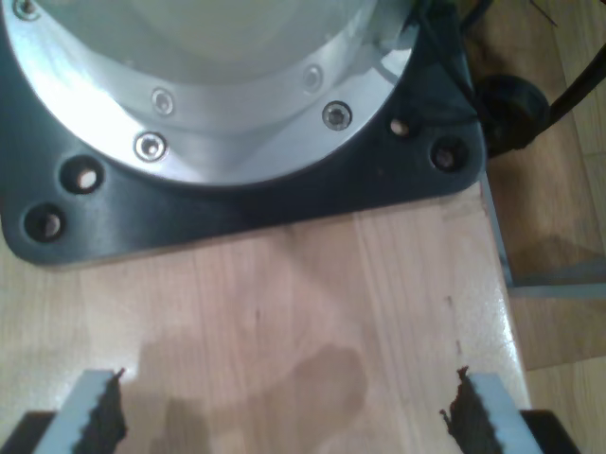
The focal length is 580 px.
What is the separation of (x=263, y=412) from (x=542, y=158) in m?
0.791

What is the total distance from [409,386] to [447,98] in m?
0.090

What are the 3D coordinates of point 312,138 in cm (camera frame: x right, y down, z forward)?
(0.2, -2.5, 15.8)

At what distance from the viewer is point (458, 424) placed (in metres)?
0.127

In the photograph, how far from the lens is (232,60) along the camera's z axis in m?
0.094

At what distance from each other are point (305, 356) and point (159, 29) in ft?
0.383

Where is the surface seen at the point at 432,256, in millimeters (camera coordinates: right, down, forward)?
(40, 8, 181)

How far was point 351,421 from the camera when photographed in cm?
17.5

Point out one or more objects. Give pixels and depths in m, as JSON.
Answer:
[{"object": "bare wooden table", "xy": [312, 313], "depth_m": 0.177}]

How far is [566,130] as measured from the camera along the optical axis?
0.861 meters

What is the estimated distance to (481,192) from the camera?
0.604 feet

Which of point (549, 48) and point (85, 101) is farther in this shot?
point (549, 48)

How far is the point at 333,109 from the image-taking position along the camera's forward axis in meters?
0.148

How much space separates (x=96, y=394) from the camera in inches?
4.54

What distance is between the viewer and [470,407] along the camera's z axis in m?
0.118

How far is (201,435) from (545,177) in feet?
2.622

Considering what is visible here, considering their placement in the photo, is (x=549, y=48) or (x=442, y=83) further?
(x=549, y=48)

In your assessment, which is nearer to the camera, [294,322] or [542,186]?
[294,322]
